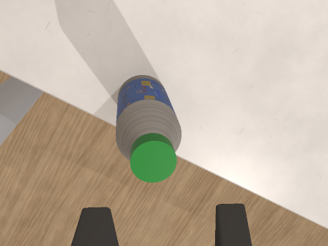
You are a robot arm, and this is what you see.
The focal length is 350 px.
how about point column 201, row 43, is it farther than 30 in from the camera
no
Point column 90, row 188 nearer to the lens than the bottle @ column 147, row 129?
no
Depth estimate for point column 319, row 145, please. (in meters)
approx. 0.40 m
